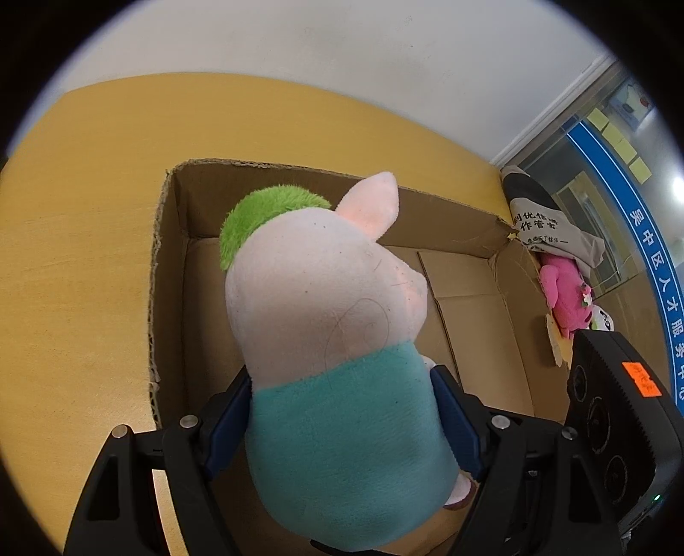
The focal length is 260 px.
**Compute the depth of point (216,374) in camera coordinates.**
6.2 inches

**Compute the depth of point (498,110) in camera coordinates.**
21.2 inches

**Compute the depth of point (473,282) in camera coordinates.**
12.9 inches

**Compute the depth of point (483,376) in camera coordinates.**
10.5 inches

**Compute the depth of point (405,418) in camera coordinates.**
3.2 inches

